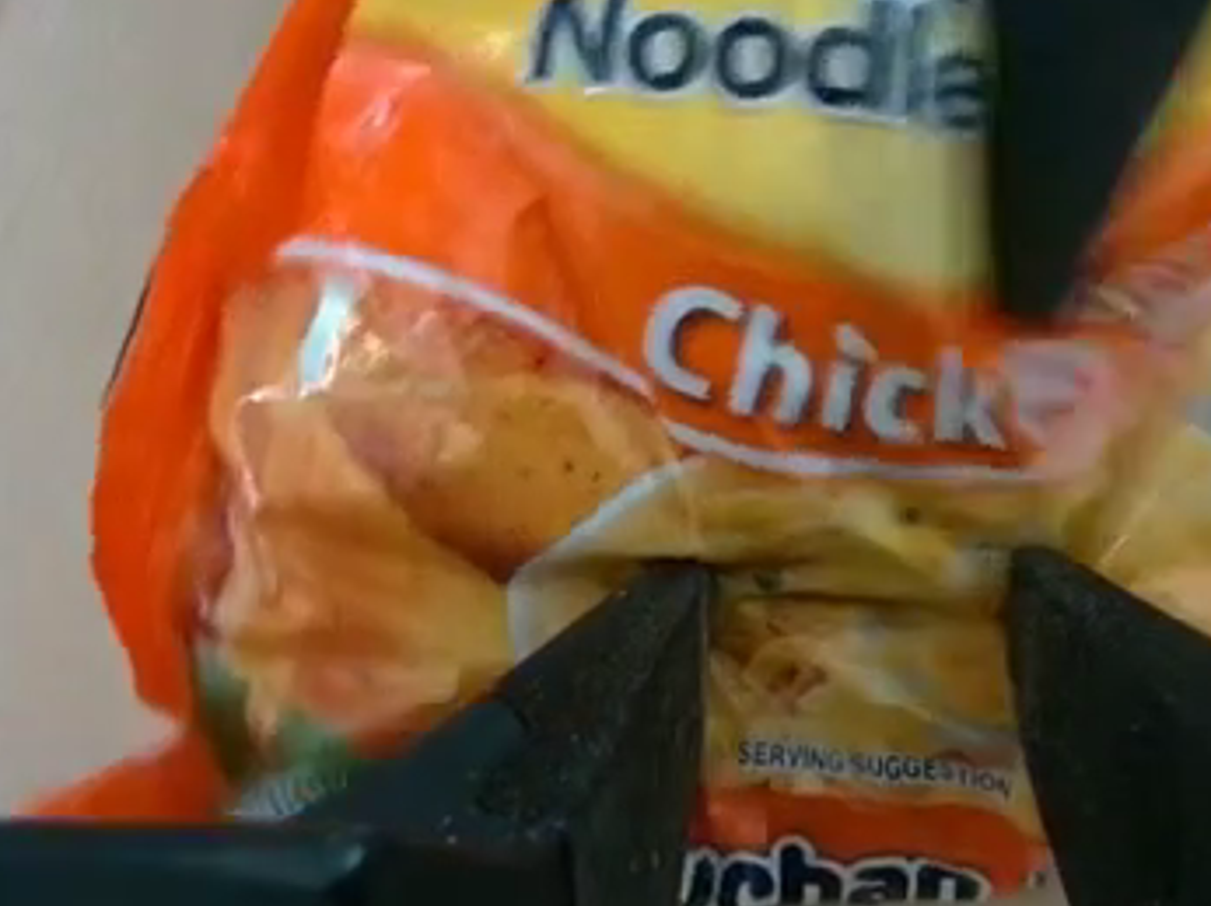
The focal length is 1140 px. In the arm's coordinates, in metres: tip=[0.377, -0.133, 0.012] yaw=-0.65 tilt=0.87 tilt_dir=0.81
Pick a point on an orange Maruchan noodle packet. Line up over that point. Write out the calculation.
Orange Maruchan noodle packet: pixel (572, 330)
Spot straight below the gripper: (853, 590)
Gap right in the picture ≈ -0.029 m
Gap up in the picture ≈ 0.020 m
Picture right, in the arm's axes = (cos(yaw), sin(yaw)) = (cos(-0.65), sin(-0.65)) = (0.796, -0.605)
Picture up, in the arm's axes = (-sin(yaw), cos(yaw)) = (0.605, 0.796)
Move = gap right * picture right + gap up * picture up = -0.029 * (0.796, -0.605) + 0.020 * (0.605, 0.796) = (-0.011, 0.033) m
Target = tip + move = (0.377, -0.133) + (-0.011, 0.033) = (0.366, -0.100) m
Length of the move = sqrt((-0.011)^2 + 0.033^2) = 0.035 m
Lined up before moving (within 0.02 m)? 0.035 >= 0.02, so no
